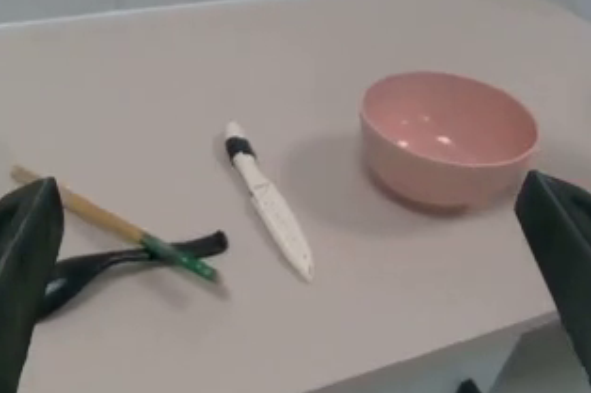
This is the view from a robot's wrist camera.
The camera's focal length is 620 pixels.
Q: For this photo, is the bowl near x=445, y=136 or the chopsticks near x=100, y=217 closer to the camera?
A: chopsticks
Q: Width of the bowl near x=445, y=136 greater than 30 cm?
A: No
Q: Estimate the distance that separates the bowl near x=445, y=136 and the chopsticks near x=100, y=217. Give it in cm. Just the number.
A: 32.6
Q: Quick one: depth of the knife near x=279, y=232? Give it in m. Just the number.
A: 0.494
